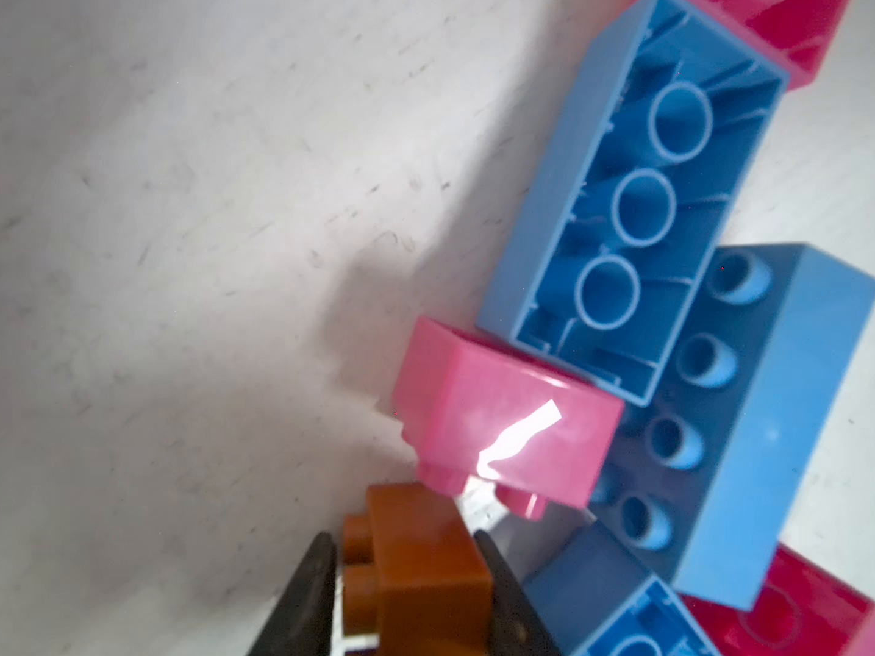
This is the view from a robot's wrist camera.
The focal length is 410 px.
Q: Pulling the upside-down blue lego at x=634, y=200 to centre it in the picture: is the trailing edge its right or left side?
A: right
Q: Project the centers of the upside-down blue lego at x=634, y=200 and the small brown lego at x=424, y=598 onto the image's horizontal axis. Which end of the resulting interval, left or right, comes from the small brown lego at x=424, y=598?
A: left
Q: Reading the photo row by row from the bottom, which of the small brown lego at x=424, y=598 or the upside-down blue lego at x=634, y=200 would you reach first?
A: the small brown lego
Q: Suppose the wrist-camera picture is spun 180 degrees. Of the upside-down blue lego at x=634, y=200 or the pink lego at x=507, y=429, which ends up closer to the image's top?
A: the pink lego
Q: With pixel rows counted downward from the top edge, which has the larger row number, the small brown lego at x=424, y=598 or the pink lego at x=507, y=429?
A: the small brown lego
